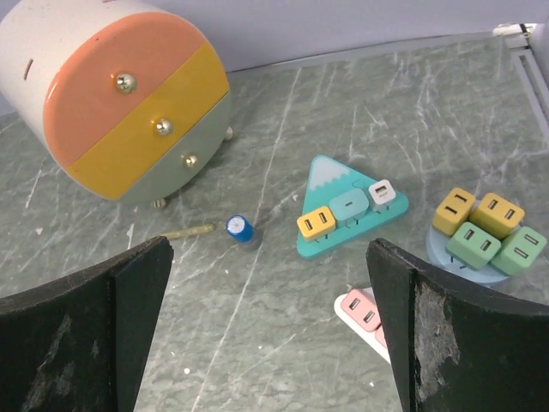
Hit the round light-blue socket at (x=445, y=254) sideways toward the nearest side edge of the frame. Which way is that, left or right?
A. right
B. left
A. right
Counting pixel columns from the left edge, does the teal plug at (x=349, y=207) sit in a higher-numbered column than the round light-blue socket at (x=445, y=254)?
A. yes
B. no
B. no
